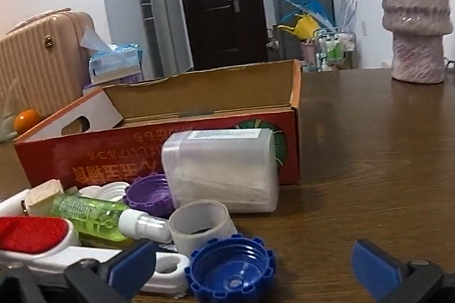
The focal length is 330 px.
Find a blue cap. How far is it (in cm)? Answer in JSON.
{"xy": [230, 273], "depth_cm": 19.3}
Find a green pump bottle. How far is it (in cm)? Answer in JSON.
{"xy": [94, 213], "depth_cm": 24.3}
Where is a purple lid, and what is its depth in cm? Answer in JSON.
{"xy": [150, 193], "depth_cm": 28.4}
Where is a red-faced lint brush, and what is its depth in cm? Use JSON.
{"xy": [22, 235], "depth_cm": 21.8}
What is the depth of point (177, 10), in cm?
432.0
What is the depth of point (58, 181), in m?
0.296
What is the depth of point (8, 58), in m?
0.576
